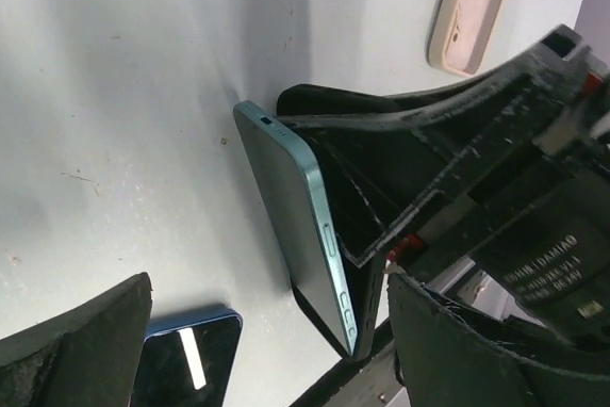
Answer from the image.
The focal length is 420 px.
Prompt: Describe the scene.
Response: A black robotic gripper is at a teal phone that is tilted up on a scuffed white surface. Another dark, blue-edged phone lies at the bottom left, and a shallow pinkish-beige case-like object is at the top right. Dark gripper parts also show at the bottom edge of the view.

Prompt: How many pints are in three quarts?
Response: There are six pints in three quarts.

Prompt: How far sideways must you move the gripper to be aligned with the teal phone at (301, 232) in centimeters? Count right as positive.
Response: 1.6

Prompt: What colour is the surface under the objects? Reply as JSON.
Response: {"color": "white"}

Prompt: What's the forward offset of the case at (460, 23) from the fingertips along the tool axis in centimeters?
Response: 23.3

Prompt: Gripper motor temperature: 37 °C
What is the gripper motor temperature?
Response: 37 °C

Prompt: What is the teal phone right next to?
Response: A black robot gripper

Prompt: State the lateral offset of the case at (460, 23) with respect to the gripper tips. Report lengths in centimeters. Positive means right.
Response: 14.2

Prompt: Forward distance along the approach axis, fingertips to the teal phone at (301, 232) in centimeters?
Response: 4.5

